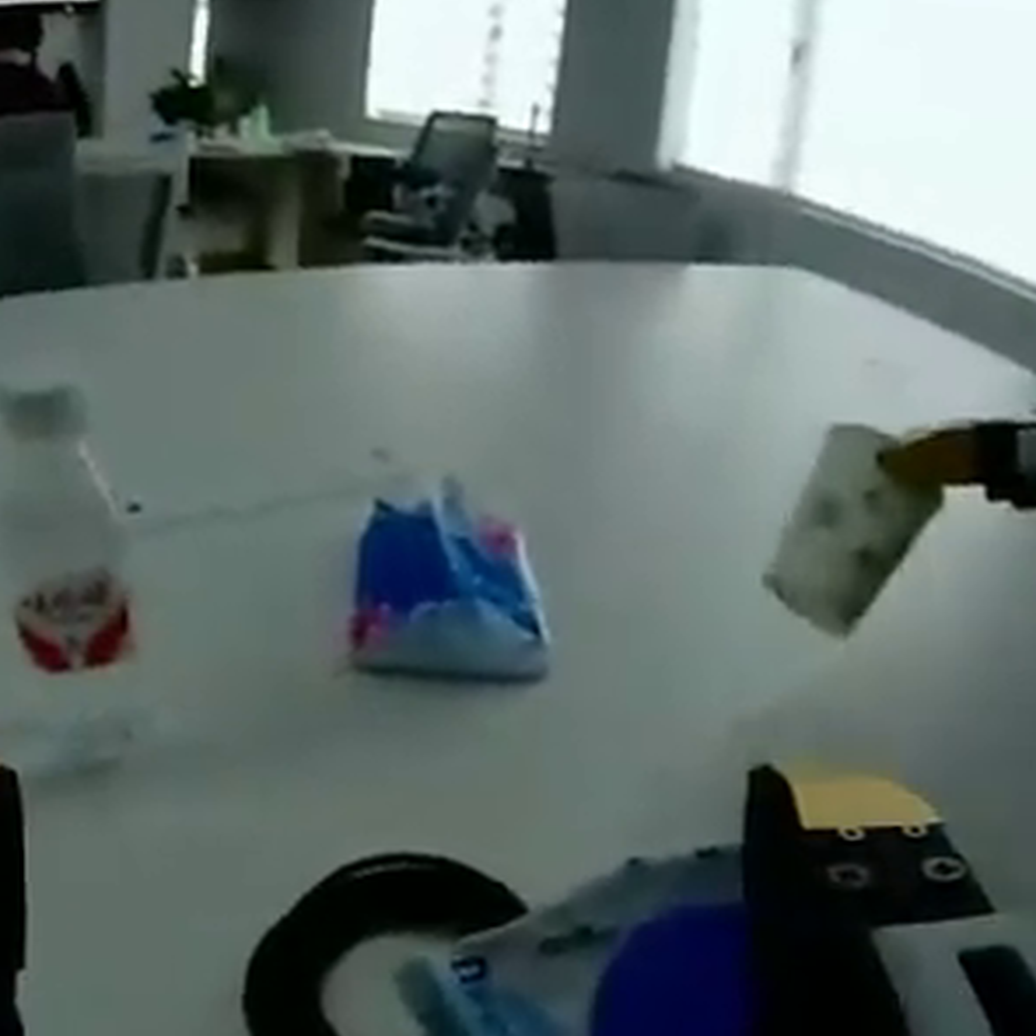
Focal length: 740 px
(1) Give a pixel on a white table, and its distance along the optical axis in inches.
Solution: (733, 362), 31.7 inches
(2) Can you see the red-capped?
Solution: no
